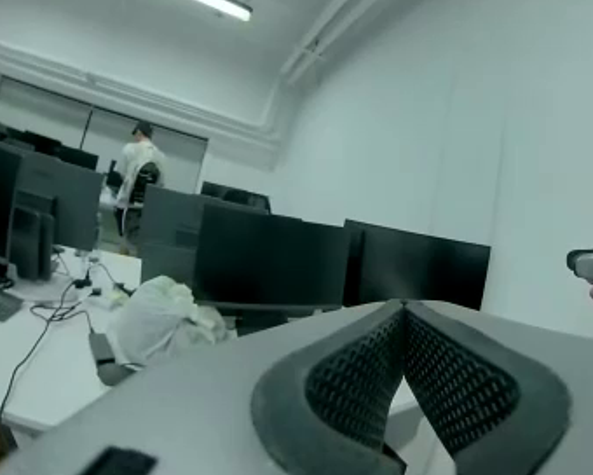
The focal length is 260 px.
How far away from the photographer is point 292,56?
2.716m

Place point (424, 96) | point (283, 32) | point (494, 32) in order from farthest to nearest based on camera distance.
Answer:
point (283, 32) > point (424, 96) > point (494, 32)

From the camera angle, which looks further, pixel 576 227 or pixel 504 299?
pixel 504 299

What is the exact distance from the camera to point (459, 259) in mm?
802

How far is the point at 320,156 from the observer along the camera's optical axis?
2.517 m

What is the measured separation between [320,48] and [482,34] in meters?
2.002

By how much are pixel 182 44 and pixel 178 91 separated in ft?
2.079

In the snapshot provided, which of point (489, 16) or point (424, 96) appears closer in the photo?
point (489, 16)

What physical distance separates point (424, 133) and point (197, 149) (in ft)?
11.279

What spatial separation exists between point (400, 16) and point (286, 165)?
8.087 ft

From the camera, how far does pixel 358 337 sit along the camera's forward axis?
0.084 metres

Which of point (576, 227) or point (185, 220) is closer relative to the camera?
point (576, 227)

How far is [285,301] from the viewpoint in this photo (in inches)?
39.42

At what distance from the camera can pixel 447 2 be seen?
0.998 m

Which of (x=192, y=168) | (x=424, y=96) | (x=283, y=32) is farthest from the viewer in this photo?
(x=192, y=168)

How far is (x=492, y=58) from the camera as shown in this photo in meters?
0.729

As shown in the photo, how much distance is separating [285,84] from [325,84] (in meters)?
0.881

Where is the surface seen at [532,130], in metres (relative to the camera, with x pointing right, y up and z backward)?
(0.779, 0.340, -0.590)

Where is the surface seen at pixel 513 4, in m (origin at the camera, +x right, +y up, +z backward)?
(0.881, 1.027, -0.586)

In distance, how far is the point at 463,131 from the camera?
89.8cm

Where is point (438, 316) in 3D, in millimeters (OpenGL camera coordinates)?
(49, -32, -88)

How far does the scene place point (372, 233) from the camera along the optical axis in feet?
3.495

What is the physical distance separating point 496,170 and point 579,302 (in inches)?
21.47
